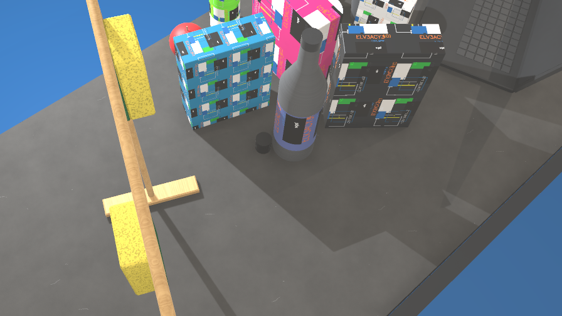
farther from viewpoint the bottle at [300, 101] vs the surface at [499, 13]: The surface at [499, 13]
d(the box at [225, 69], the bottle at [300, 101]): 14.8 centimetres
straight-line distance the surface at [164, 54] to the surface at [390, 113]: 45.4 centimetres
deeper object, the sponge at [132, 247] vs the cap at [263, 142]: The cap
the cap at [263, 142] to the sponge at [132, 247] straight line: 49.4 centimetres
